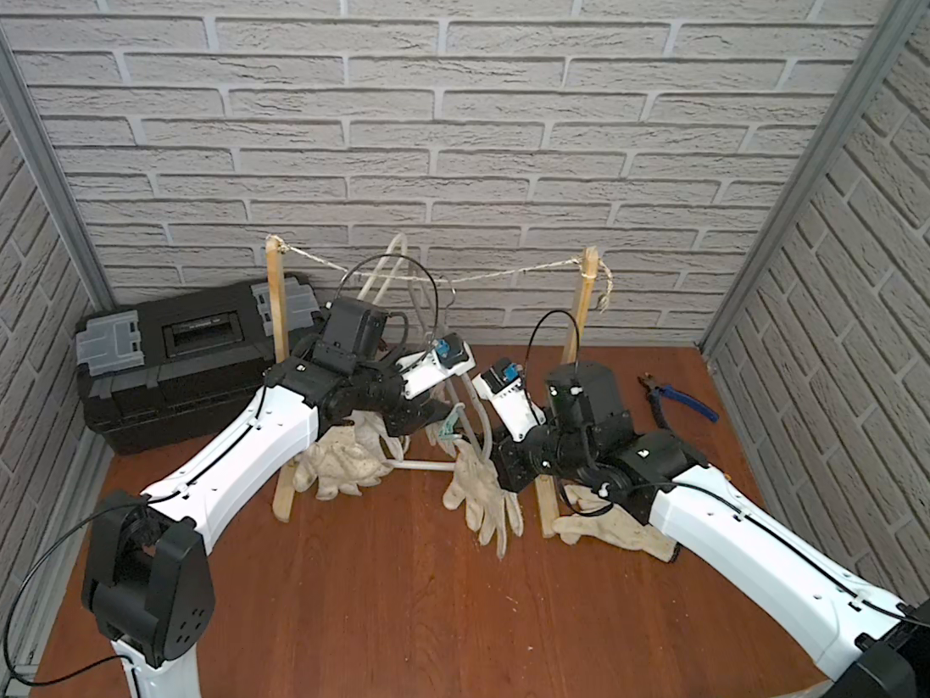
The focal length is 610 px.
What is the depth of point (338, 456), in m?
0.88
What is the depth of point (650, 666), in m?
0.85
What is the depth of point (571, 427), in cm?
62.7
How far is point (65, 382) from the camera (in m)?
1.04
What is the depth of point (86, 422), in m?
0.97
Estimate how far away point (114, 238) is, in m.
1.09
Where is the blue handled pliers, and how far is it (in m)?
(655, 393), 1.139 m
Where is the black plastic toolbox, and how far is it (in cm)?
(166, 376), 95.0 cm
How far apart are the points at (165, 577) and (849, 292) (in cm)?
98.9
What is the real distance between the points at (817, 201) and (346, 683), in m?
1.02
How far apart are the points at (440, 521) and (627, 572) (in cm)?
29.3
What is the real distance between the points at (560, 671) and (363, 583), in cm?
30.2
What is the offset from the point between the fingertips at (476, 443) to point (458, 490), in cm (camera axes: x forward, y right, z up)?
11.6, -1.1, -7.7
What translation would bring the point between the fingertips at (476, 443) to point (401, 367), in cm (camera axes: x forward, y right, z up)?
-5.5, -10.0, 9.7
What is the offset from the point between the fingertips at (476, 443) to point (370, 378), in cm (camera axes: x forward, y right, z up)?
-9.2, -13.8, 8.2
